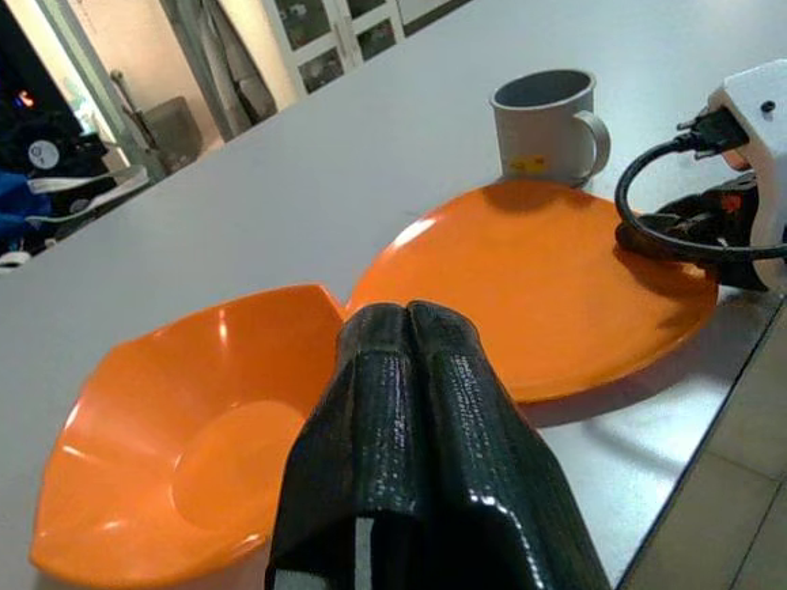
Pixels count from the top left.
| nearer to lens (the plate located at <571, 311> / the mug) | The plate |
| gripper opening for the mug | 3.3 inches |
